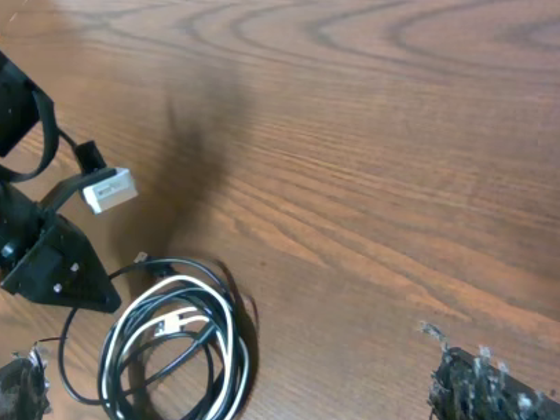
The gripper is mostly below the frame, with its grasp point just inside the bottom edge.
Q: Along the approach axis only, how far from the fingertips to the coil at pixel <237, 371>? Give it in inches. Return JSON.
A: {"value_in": 7.9}
